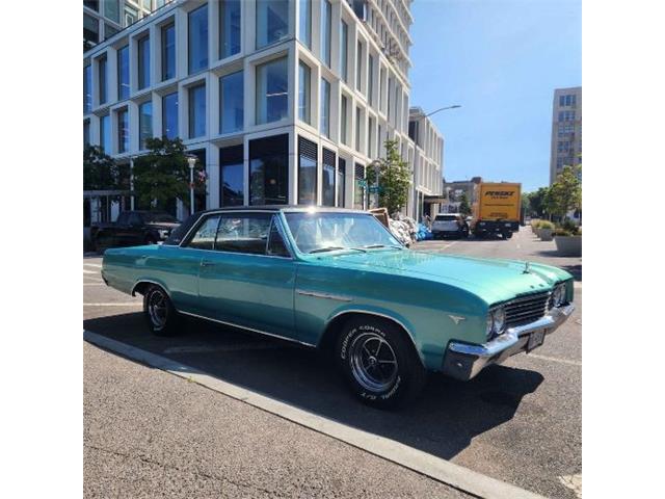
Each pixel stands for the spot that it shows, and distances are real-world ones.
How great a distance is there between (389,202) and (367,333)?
25.9 meters

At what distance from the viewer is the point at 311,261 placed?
12.1ft

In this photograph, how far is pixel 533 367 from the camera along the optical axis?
4238mm

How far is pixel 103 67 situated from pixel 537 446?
3744 centimetres

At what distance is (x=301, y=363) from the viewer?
14.1 ft

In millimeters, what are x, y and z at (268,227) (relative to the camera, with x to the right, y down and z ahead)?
(-624, -218, 4145)

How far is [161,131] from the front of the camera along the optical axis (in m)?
26.5

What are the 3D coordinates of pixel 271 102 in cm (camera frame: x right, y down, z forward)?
(-304, -736, 2123)

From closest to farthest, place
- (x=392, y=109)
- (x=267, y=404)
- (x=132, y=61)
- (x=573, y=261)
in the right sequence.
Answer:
(x=267, y=404) → (x=573, y=261) → (x=132, y=61) → (x=392, y=109)

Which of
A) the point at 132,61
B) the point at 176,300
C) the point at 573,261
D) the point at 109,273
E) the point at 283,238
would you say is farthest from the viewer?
the point at 132,61

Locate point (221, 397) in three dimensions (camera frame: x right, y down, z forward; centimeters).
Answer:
(-89, 119, 340)

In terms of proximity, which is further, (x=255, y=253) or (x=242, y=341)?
(x=242, y=341)

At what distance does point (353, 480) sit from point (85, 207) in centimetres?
3419

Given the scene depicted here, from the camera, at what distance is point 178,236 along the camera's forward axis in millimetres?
5070

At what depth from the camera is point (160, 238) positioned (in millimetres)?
15719

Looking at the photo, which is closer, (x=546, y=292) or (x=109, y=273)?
(x=546, y=292)

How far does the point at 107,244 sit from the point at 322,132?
1220 cm

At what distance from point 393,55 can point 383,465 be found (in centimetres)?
4393

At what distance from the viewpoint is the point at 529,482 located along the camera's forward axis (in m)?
2.41

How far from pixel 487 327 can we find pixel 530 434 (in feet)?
2.88

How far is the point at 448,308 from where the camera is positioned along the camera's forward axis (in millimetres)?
2826

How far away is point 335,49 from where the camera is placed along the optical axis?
24.0 metres

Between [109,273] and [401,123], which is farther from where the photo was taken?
[401,123]
